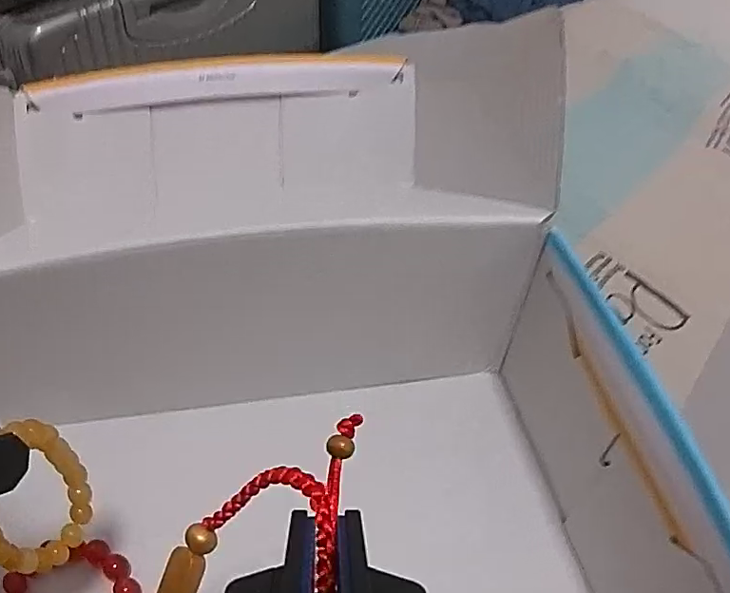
> If I'm looking through this camera, how far away is the spot at (141, 161)? [centimetres]
roughly 45.4 cm
> what is distance of the spot at (240, 34) to the camera
[centimetres]
roughly 72.6 cm
> Where in the image do you see an open white cardboard box, and how far from the camera (in centimetres)?
(220, 329), 30.1 cm
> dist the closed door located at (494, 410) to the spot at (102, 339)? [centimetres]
The camera can't see the closed door from here.
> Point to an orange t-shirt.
This photo doesn't show any orange t-shirt.
